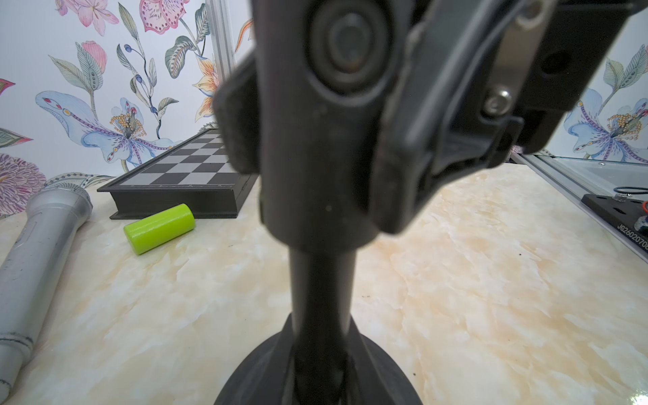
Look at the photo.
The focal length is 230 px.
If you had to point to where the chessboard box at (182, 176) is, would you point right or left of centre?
left
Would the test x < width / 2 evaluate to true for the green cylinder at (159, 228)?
yes
